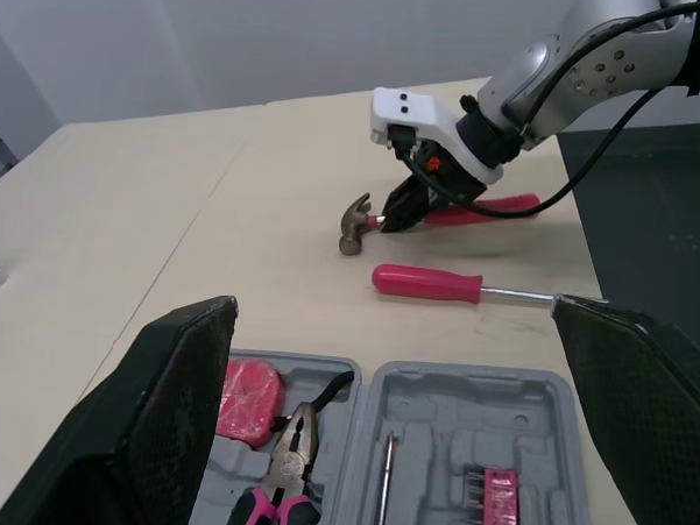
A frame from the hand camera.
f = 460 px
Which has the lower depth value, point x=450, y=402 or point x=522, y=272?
Point x=450, y=402
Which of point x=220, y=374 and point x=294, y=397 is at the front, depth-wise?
Point x=220, y=374
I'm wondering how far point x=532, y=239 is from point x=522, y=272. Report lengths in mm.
40 millimetres
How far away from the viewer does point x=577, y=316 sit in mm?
91 millimetres
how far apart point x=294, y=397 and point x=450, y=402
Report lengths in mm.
103 millimetres
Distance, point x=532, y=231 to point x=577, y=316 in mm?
317 millimetres
